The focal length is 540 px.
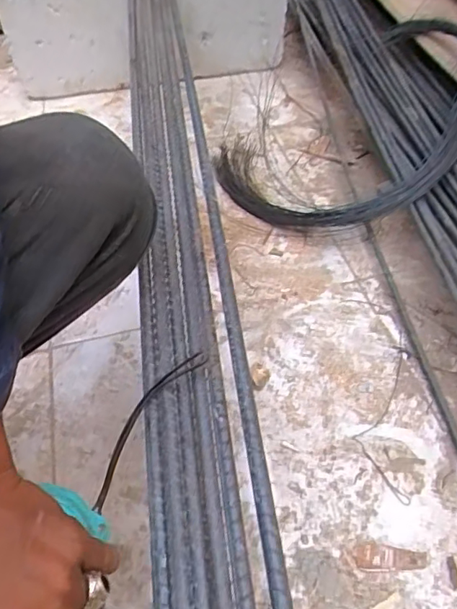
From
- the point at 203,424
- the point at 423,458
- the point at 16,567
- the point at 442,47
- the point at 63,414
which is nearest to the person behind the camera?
the point at 16,567

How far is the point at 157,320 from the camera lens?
1.384ft

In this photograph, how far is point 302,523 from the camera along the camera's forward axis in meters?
0.515

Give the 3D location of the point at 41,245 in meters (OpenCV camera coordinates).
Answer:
(-0.113, -0.036, 0.329)

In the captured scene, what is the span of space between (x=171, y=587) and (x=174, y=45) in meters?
0.711

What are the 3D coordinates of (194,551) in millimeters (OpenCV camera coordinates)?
(-19, 139, 309)

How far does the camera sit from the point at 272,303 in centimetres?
69.9

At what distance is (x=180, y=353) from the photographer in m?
0.399

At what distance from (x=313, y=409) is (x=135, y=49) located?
557 mm

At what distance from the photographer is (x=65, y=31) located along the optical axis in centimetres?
102.8

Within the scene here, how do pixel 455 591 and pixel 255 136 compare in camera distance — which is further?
pixel 255 136

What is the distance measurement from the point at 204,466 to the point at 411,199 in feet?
1.620

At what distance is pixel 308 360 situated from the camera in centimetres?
63.5

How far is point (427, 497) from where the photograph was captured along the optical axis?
0.525 metres

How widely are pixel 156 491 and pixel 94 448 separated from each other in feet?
0.870

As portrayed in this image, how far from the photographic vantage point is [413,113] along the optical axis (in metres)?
0.819

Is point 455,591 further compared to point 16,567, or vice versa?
point 455,591

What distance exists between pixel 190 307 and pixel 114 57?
2.698 ft

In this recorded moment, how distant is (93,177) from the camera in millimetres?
331

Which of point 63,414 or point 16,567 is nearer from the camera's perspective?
point 16,567

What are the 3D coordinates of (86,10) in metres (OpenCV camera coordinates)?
(-0.266, -0.551, 1.000)

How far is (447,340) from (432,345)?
2.1cm

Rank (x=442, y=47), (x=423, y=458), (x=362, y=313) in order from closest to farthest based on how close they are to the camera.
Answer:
1. (x=423, y=458)
2. (x=362, y=313)
3. (x=442, y=47)
